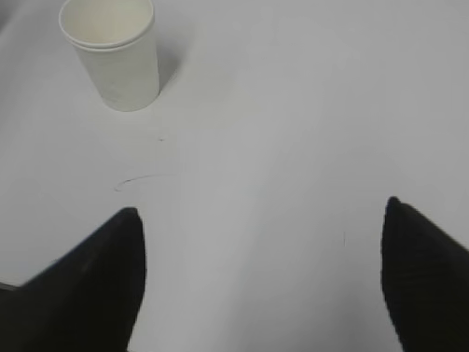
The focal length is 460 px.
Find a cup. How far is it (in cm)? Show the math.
Location: (108, 19)
Edges: (83, 66), (152, 25)
Span in pixels = √((152 − 83)² + (66 − 25)²) = 80 px
True span ≈ 6.3 cm
Depth = focal length × true span ÷ span in pixels = 460 × 6.3 ÷ 80 = 36.2 cm
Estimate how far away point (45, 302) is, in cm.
7.7
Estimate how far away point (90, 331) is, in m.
0.09
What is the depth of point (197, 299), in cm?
31.9
